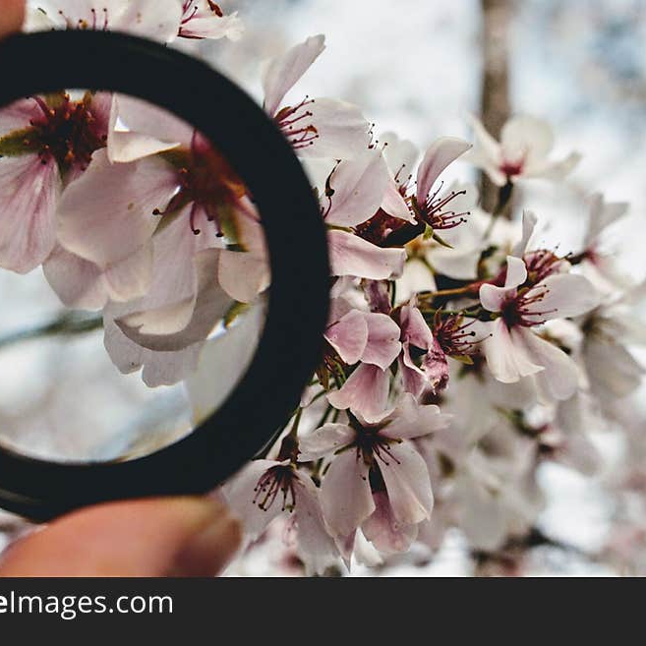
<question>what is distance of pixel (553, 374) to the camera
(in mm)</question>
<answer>around 176 mm</answer>
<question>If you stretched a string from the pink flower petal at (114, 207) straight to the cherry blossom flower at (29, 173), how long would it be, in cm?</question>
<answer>around 1.5 cm</answer>
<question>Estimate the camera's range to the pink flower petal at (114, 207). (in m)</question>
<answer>around 0.149 m</answer>
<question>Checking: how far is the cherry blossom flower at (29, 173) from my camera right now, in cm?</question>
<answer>around 15.5 cm</answer>
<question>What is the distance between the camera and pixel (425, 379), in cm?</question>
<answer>around 15.6 cm</answer>
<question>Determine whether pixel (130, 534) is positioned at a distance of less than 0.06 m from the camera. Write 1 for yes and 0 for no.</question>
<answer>0</answer>
